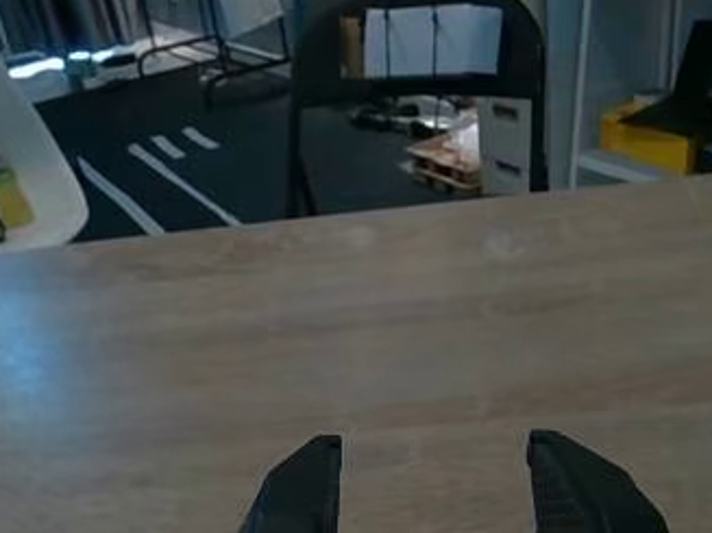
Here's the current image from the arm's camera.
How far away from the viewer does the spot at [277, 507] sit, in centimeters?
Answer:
8.3 centimeters
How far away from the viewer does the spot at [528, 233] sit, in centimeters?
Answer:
52.0 centimeters
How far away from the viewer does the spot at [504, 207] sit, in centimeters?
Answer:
55.9 centimeters
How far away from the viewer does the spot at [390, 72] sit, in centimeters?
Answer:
130.0 centimeters
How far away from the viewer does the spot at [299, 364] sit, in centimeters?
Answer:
41.4 centimeters
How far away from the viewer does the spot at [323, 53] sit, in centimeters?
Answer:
134.2 centimeters
